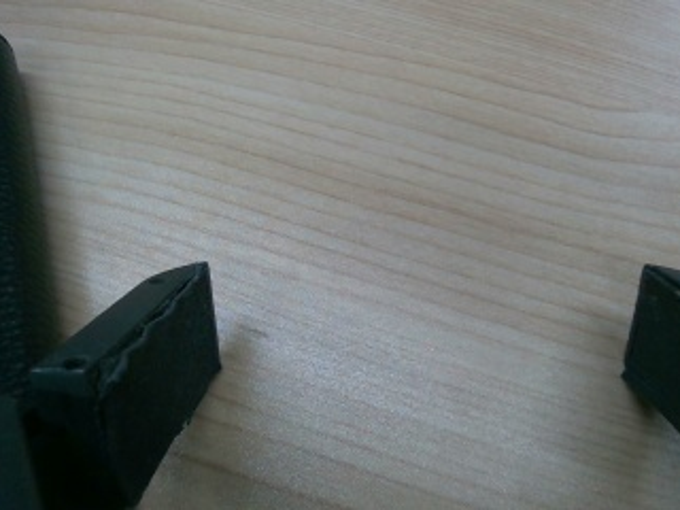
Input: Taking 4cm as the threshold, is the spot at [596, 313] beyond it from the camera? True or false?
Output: true
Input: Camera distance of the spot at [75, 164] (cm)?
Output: 12.9
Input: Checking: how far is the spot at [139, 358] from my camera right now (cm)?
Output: 6.6
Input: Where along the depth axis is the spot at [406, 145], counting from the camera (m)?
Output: 0.124
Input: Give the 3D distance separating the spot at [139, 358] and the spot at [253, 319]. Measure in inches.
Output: 1.5
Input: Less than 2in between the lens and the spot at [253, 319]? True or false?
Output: false
